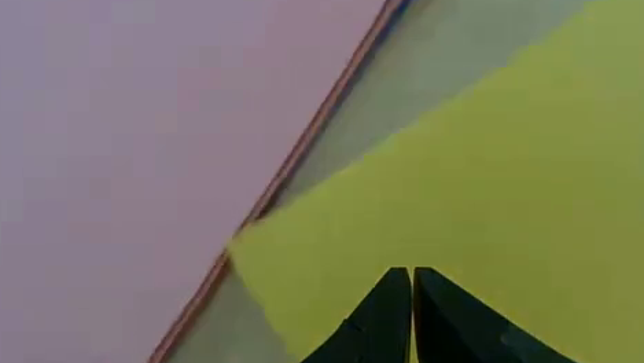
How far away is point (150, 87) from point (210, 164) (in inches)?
1.45

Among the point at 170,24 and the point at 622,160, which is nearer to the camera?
the point at 622,160

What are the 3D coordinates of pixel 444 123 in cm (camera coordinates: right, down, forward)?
(4.1, -1.9, 14.7)

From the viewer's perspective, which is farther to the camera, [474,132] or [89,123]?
[89,123]

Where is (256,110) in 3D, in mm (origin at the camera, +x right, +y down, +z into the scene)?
(-22, -24, 156)

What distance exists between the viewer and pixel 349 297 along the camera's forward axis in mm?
141

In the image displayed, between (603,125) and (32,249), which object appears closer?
(603,125)

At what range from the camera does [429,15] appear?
15.5 cm

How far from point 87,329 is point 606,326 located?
6.53 inches

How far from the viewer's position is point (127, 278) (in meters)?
0.152

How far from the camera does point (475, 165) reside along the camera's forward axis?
0.469 ft

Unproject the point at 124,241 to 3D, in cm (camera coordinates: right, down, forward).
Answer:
(-6.7, 2.1, 15.5)

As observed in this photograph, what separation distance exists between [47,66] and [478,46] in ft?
0.510

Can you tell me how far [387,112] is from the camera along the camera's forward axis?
15.0 centimetres

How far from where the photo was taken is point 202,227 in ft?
0.496

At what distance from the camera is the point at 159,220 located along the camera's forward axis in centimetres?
15.4

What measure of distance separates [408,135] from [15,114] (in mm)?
142

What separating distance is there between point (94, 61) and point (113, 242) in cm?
6.7

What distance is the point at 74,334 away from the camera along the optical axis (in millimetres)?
151

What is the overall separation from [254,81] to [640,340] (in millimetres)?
148

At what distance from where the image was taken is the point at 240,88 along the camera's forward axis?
6.24 inches
